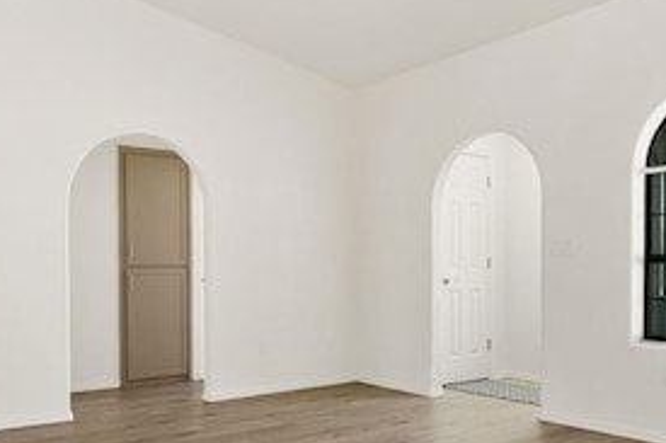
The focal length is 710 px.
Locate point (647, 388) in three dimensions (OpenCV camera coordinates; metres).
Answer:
(2.07, 1.10, 4.52)

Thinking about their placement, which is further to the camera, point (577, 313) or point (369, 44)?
point (369, 44)

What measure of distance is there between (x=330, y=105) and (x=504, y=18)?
6.99 ft

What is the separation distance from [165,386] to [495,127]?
388cm

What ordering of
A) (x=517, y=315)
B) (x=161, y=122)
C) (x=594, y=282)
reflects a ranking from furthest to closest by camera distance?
(x=517, y=315)
(x=161, y=122)
(x=594, y=282)

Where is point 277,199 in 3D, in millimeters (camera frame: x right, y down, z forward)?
(-493, -180, 6453)

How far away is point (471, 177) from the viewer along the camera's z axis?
22.7 feet

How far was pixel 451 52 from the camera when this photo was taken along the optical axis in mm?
5912

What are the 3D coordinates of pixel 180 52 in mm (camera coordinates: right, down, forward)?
(-1245, -1375, 5991)

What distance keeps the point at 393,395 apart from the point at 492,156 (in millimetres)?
2675

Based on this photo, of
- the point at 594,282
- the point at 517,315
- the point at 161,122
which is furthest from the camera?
the point at 517,315

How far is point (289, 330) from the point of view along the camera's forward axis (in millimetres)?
6452

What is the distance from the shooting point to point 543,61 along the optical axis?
5.23m

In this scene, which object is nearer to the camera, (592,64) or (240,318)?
(592,64)

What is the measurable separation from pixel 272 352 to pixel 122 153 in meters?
2.37

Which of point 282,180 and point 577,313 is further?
point 282,180

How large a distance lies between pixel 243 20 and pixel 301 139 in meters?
1.23

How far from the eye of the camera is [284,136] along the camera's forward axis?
653cm

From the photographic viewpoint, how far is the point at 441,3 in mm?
5122

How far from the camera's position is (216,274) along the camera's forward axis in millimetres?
6042

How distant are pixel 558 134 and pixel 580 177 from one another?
374 millimetres

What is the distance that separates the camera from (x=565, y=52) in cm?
508

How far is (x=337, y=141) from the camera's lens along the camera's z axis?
6900 millimetres
